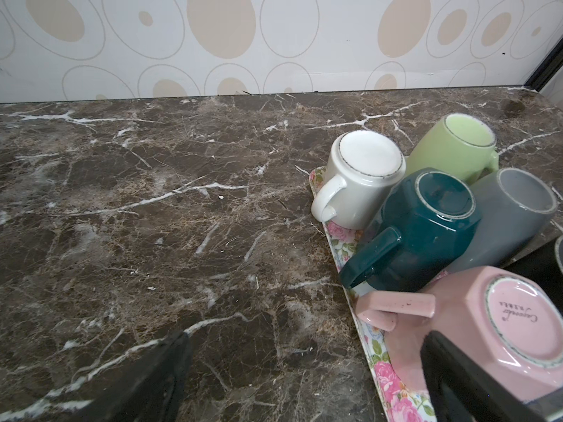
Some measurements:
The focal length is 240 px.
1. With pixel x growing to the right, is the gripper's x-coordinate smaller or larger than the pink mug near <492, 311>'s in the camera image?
Smaller.
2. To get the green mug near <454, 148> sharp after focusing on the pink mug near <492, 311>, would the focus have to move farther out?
Yes.
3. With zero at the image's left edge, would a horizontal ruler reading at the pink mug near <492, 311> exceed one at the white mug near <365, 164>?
Yes.
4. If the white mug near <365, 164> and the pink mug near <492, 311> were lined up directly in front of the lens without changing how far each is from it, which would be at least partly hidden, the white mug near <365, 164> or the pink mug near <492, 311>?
The white mug.
